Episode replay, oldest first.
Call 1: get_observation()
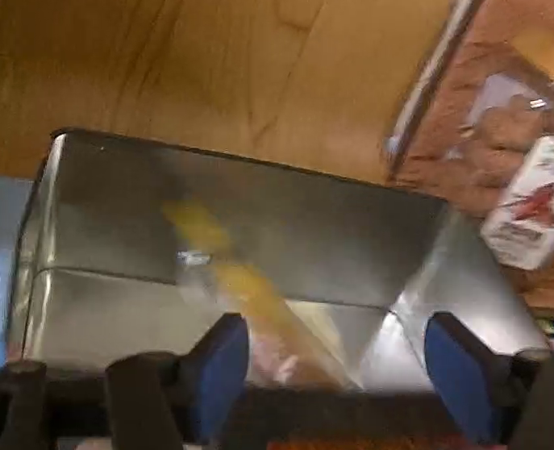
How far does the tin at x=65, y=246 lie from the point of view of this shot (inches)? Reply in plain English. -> 10.7 inches or so.
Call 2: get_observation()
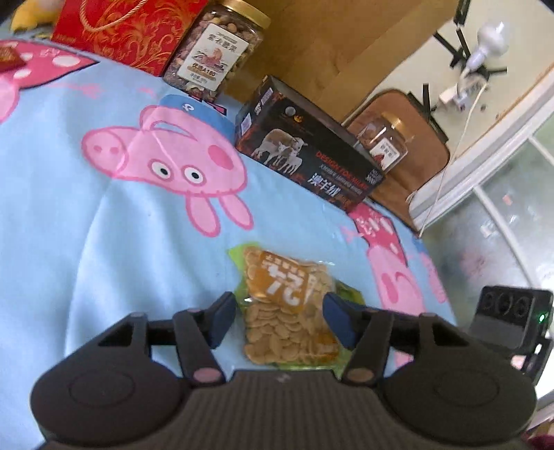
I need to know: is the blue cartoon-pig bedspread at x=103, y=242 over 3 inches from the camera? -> Yes.
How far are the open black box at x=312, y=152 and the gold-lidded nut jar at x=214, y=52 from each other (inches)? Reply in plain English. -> Close to 7.4 inches.
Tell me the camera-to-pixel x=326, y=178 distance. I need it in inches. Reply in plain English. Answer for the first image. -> Depth: 10.9 inches.
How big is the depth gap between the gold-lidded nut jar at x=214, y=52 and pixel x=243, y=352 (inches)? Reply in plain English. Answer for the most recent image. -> 4.9 inches.
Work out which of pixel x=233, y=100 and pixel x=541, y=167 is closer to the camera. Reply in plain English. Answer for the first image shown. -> Pixel x=541, y=167 sits closer.
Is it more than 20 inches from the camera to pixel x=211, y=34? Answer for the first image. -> No.
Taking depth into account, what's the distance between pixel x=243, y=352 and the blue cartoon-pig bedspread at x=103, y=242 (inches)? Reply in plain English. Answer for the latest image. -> Roughly 4.0 inches in a straight line.
